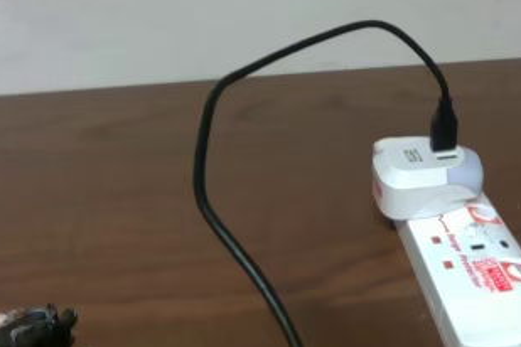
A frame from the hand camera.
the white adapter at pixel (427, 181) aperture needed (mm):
68
